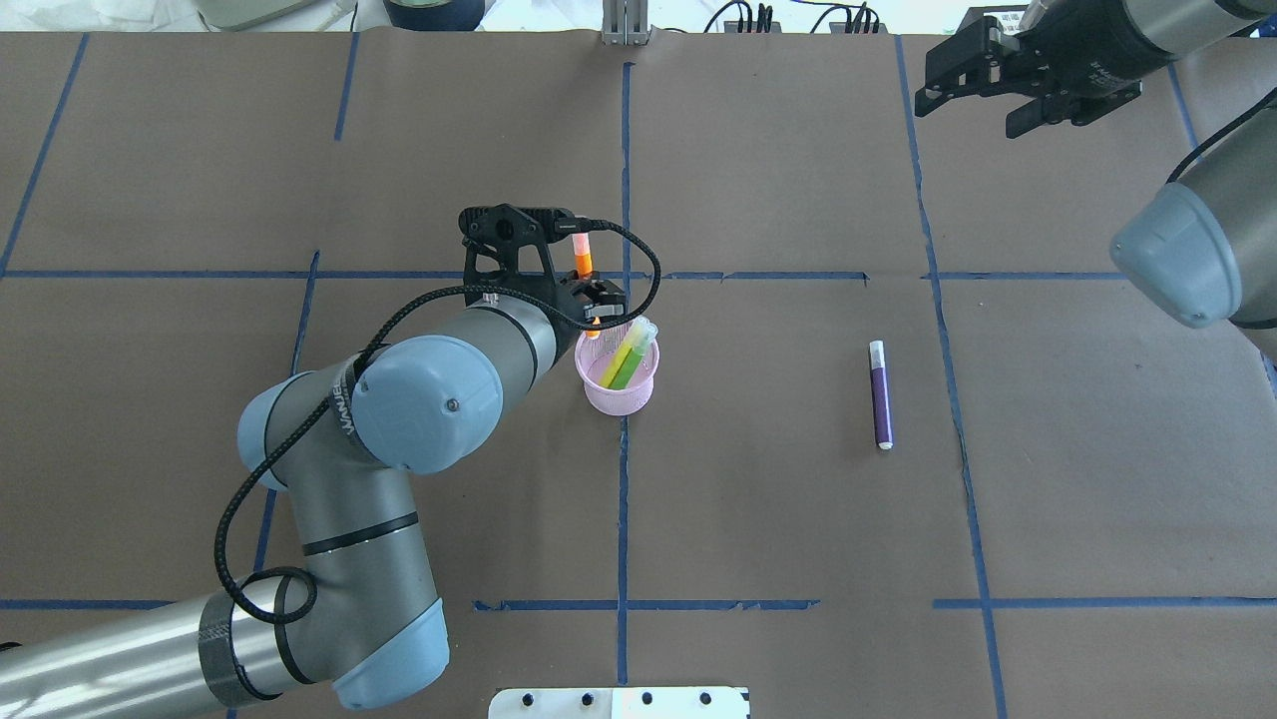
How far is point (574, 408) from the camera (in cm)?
83.2
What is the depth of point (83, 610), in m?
0.748
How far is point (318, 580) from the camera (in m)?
0.444
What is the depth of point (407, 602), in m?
0.452
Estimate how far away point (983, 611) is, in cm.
76.0
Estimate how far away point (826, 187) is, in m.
0.947
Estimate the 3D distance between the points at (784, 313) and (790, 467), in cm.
19.8
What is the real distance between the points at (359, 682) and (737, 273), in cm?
63.4
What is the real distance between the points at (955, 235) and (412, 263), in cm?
71.3
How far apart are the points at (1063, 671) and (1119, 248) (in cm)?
53.5
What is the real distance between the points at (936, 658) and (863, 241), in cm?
50.6
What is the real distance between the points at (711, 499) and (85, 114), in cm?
101.6
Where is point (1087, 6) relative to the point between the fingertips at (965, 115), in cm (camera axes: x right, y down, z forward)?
0.4, -1.3, -15.5
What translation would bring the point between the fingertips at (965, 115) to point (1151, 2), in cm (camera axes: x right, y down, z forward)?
2.0, 0.1, -18.7
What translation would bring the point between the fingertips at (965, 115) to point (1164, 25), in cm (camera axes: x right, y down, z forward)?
2.8, 1.3, -18.6
